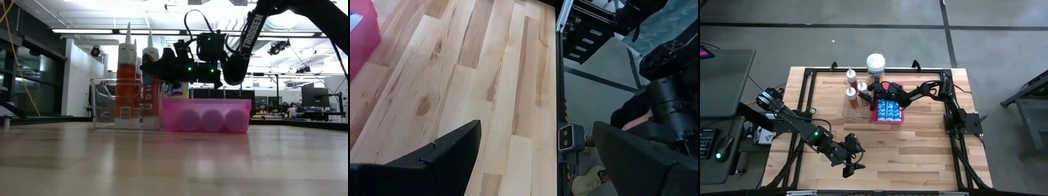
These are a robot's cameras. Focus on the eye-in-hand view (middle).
In the left-right direction, the black frame rail at x=559, y=82 is displaced from the claw by 72 millimeters to the right.
Along the gripper's pointing direction, the black frame rail at x=559, y=82 lies ahead of the fingertips by 323 millimeters.
